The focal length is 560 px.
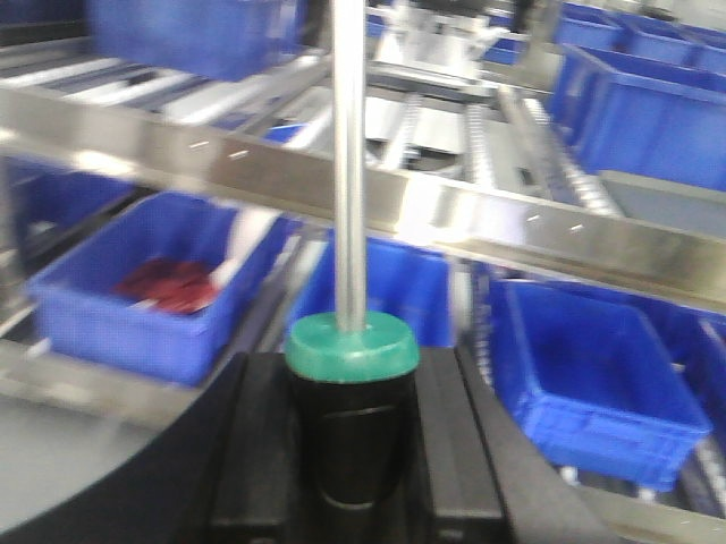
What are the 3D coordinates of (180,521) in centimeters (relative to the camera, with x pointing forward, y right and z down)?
(6.3, -1.9, 3.1)

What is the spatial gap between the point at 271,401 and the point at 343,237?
0.100 feet

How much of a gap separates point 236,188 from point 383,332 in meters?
0.694

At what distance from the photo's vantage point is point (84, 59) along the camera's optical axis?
1094mm

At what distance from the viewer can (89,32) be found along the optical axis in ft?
3.893

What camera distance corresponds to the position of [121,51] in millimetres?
1123

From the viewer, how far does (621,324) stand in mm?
1217

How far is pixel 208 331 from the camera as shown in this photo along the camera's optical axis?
3.398ft

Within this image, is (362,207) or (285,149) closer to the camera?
(362,207)

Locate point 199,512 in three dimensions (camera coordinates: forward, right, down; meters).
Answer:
(0.068, -0.019, 0.032)

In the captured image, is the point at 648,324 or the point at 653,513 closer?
the point at 653,513

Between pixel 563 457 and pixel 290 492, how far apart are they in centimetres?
106.3

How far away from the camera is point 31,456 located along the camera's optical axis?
1.119m

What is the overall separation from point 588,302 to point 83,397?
1.084 meters

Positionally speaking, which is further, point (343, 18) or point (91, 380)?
point (91, 380)

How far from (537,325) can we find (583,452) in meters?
0.372

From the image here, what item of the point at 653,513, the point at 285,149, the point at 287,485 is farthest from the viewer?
the point at 653,513

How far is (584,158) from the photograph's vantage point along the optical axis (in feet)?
3.151

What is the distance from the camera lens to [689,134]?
0.923m

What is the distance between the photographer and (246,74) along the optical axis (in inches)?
45.43

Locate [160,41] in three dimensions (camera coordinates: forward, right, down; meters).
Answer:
(1.102, -0.376, -0.408)

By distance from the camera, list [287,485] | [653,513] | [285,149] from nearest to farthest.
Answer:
[287,485], [285,149], [653,513]

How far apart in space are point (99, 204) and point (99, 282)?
352 millimetres
